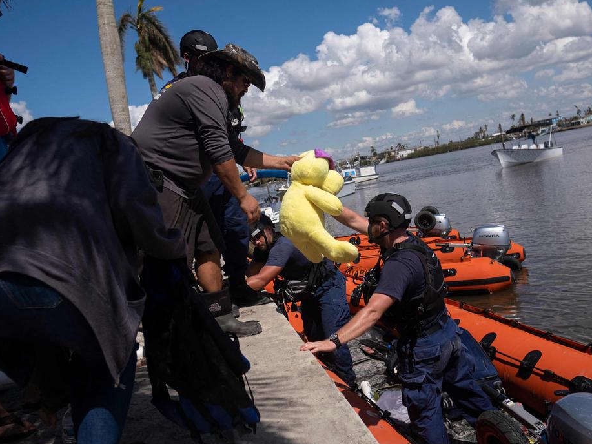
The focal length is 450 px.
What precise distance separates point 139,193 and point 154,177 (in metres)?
0.41

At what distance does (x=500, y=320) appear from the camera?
5.50 m

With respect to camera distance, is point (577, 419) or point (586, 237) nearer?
point (577, 419)

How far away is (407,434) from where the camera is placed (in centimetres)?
353

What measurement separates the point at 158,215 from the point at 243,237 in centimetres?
295

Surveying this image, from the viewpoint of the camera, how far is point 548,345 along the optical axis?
462cm

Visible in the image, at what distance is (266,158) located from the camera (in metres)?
3.41

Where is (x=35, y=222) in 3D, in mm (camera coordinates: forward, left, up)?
(1282, 746, -1)

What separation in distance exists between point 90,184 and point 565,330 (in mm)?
8210

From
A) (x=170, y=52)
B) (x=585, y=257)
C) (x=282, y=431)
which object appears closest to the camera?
(x=282, y=431)

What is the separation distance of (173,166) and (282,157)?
3.24 feet

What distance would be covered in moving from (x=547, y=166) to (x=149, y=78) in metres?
30.7

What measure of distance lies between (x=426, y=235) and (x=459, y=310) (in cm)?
575

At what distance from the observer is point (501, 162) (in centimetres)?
4148

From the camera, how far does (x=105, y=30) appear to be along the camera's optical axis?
7.21m

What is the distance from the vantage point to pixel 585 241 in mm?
12752

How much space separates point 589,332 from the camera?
24.3 feet

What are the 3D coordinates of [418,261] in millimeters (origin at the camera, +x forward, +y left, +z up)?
(3503, -939, -298)

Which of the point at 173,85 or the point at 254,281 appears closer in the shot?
the point at 173,85

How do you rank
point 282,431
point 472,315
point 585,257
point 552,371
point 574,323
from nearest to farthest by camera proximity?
point 282,431 → point 552,371 → point 472,315 → point 574,323 → point 585,257

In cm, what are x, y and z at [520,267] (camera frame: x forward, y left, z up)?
(1088, -532, -107)

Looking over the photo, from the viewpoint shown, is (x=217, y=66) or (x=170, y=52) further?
(x=170, y=52)

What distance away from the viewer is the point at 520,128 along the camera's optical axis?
132 feet
